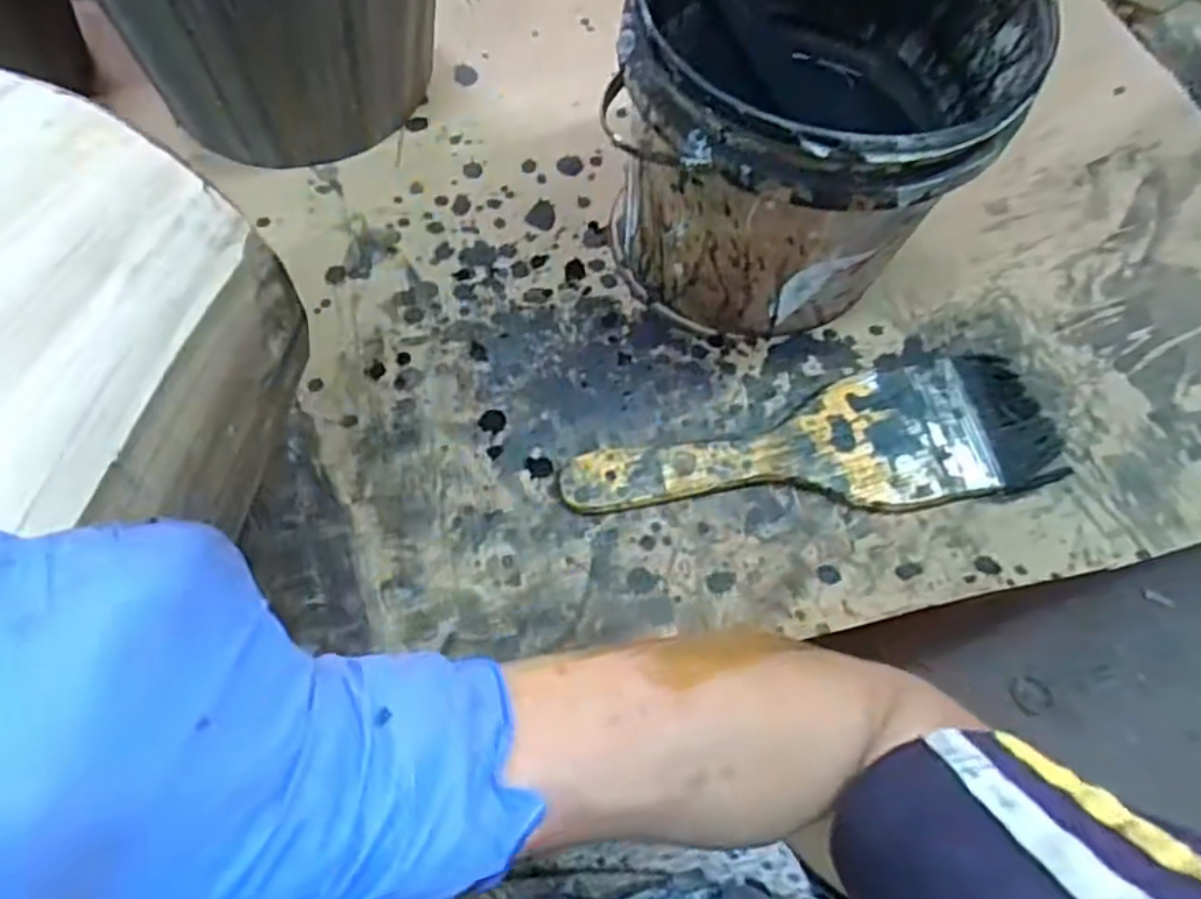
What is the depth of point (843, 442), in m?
0.408
